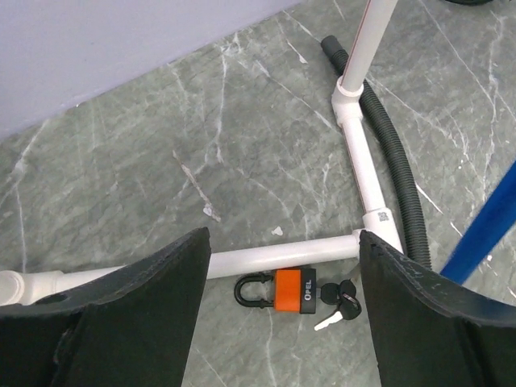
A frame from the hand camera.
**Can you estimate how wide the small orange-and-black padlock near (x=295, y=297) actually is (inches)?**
The small orange-and-black padlock near (x=295, y=297) is roughly 1.4in across.

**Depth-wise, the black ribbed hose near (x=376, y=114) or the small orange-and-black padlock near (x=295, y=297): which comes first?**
Comparing the black ribbed hose near (x=376, y=114) with the small orange-and-black padlock near (x=295, y=297), the nearer to the camera is the small orange-and-black padlock.

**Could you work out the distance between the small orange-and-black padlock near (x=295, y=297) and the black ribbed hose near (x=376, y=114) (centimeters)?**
A string stretched from the small orange-and-black padlock near (x=295, y=297) to the black ribbed hose near (x=376, y=114) would measure 25.1cm.

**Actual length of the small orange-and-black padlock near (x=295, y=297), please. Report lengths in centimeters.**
The length of the small orange-and-black padlock near (x=295, y=297) is about 8.6cm.

